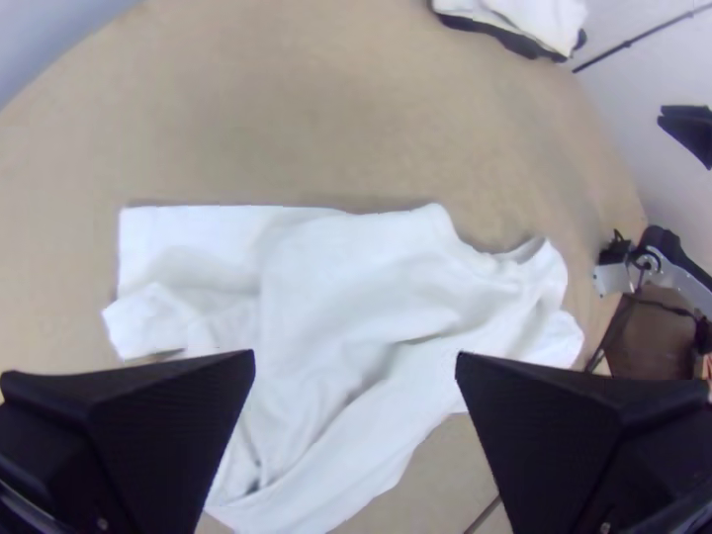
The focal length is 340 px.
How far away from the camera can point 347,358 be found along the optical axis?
230 mm

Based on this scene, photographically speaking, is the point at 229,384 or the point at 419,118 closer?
the point at 229,384

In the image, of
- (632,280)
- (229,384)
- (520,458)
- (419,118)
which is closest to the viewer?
(520,458)

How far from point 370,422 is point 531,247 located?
0.289 metres

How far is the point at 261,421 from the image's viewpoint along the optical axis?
7.94 inches

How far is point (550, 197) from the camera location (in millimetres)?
414

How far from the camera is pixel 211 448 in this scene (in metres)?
0.074

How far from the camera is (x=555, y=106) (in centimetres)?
44.8

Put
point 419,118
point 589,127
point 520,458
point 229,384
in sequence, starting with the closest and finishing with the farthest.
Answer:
point 520,458 → point 229,384 → point 419,118 → point 589,127

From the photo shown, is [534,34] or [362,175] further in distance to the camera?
[534,34]

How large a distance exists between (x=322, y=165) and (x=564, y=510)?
30.5 centimetres

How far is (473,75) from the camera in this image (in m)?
0.386

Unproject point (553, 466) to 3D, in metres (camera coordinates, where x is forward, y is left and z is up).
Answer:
(0.054, -0.042, -0.042)

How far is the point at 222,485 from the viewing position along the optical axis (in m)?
0.186

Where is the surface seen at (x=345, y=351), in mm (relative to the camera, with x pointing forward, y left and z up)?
(228, 7, -58)

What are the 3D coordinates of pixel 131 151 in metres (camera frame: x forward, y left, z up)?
(0.245, 0.201, 0.104)

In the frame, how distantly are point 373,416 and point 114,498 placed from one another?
21.0 centimetres

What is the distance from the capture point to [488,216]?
1.207ft

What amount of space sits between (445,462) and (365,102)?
0.399 m

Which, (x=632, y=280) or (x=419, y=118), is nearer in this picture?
(x=419, y=118)

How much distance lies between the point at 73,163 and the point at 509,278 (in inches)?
17.41

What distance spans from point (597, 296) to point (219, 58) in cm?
60.4

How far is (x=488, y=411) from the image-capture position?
84 mm
